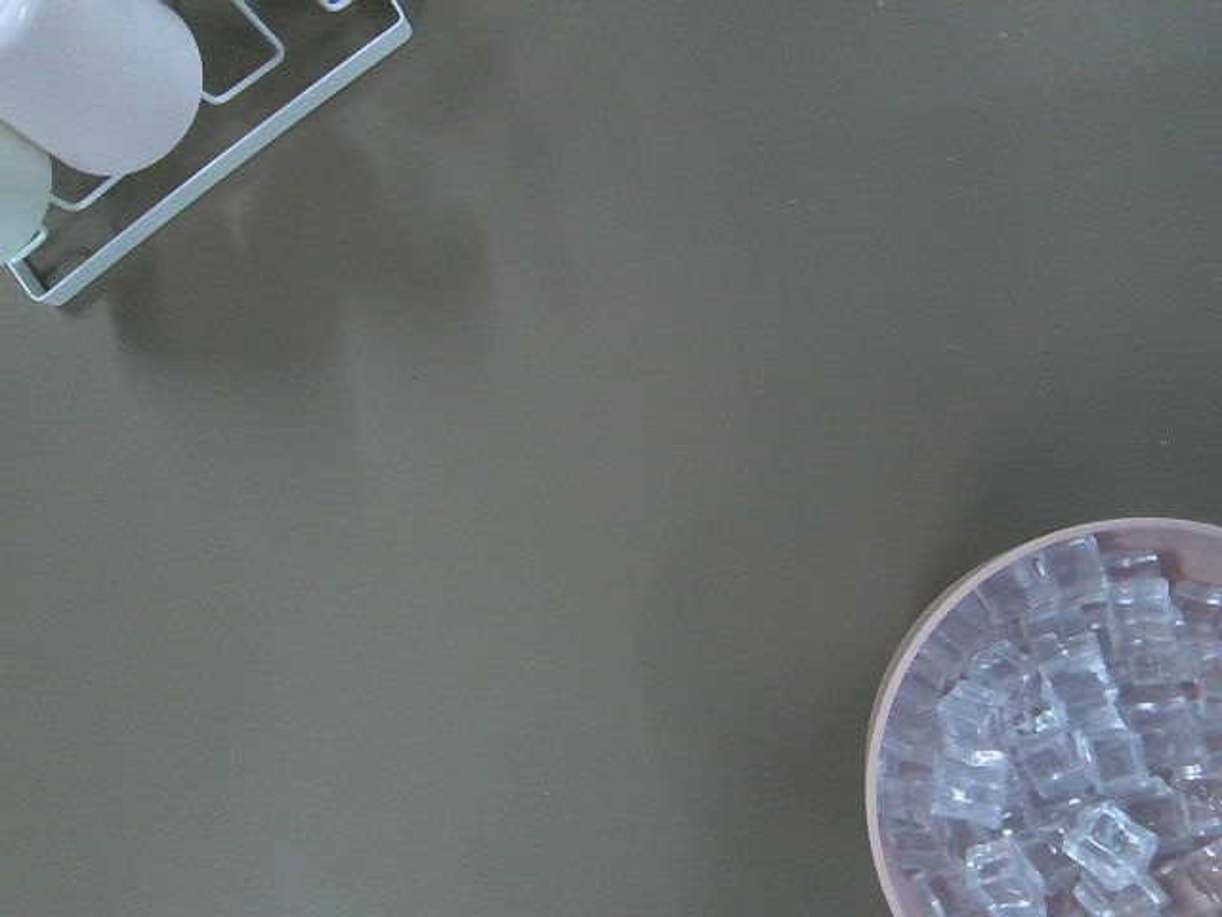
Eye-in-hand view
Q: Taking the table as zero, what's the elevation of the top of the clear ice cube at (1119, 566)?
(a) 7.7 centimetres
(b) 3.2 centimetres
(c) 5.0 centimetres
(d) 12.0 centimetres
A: (a)
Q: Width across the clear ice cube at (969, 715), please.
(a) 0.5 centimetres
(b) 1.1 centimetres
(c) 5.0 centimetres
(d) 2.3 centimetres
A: (d)
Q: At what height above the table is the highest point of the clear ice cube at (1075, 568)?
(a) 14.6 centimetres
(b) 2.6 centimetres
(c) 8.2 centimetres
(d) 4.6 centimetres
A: (c)
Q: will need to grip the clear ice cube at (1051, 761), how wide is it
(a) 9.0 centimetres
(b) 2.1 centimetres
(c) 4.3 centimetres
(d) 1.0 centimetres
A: (b)
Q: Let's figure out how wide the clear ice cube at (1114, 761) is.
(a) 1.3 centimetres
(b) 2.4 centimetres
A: (b)
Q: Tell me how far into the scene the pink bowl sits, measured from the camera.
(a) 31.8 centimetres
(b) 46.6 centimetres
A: (a)
